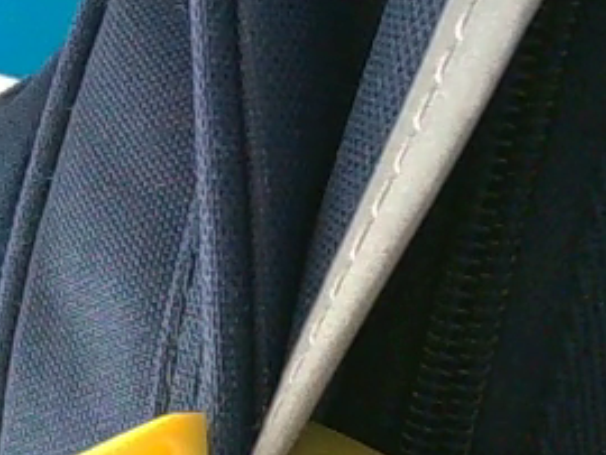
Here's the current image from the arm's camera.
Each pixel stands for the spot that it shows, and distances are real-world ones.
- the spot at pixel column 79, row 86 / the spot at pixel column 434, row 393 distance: 6 cm
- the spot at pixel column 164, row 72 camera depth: 11 cm
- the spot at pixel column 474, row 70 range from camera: 7 cm
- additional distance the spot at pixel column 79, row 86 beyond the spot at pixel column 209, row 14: 3 cm
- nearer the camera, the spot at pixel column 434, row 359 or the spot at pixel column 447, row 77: The spot at pixel column 447, row 77
